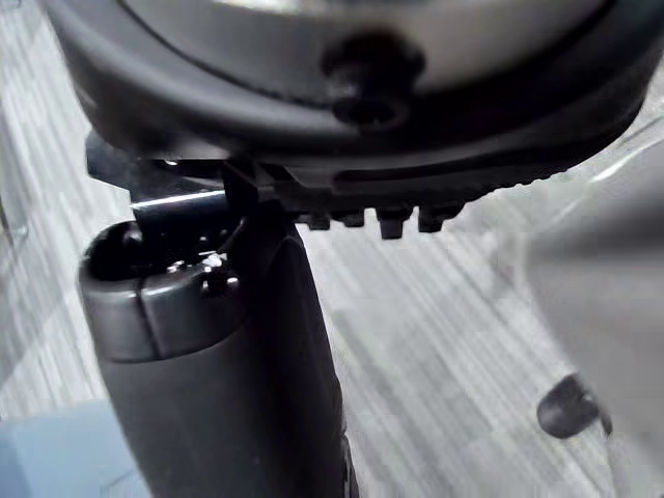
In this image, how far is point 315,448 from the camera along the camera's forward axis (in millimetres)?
71

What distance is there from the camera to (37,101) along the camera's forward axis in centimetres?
103.3

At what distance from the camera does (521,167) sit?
69 millimetres

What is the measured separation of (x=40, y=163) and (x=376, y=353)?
50.85 inches

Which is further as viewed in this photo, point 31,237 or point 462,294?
point 31,237

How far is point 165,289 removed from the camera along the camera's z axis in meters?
0.047

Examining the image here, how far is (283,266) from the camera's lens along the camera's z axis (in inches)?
2.71

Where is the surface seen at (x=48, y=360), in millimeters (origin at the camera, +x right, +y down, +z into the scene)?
(-1157, 426, 1234)

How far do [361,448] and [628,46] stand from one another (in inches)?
32.86

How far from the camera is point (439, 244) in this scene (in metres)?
0.600

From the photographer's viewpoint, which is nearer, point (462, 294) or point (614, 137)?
point (614, 137)

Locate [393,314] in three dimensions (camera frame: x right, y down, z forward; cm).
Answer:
(11.5, 12.8, 65.1)

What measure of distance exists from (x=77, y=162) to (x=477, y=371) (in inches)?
50.22

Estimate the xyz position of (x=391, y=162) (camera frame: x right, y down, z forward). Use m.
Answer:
(0.010, -0.018, 0.061)

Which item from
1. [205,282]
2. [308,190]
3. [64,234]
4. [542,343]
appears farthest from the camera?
[64,234]

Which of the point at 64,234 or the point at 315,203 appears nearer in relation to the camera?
the point at 315,203

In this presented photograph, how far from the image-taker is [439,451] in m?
0.650

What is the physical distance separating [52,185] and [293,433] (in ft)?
4.642

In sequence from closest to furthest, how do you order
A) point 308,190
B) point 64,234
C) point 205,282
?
point 205,282 < point 308,190 < point 64,234

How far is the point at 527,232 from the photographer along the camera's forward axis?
54.5cm

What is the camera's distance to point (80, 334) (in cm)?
112.3

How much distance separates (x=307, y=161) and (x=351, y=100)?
0.58 inches

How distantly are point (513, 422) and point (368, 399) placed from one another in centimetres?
28.3
